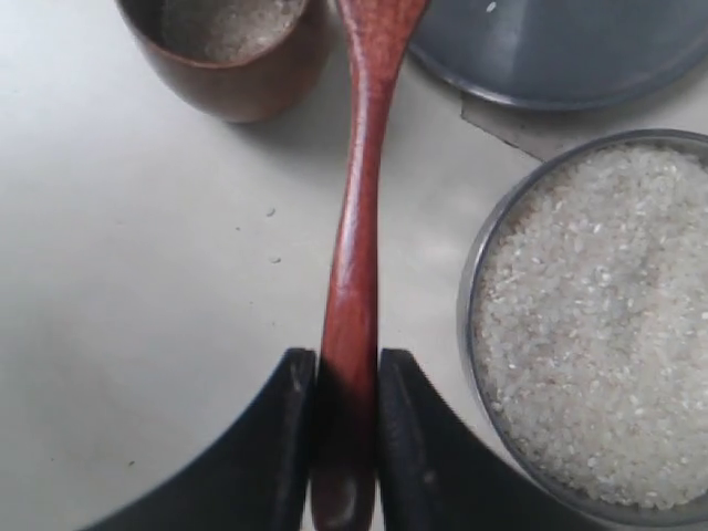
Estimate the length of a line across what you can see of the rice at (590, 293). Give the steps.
Actual size ≈ 12.3 cm
Edges: (590, 155), (590, 497)
Size in the image = 497 − 155 = 342 px
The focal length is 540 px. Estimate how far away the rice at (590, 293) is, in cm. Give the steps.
Distance = focal length × actual size / size in the image = 540 × 12.3 / 342 = 19.4 cm
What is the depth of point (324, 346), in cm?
10.9
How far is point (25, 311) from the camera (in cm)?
25.3
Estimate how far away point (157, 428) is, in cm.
25.3
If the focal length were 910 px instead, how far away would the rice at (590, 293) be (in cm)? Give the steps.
Distance = focal length × actual size / size in the image = 910 × 12.3 / 342 = 32.7 cm
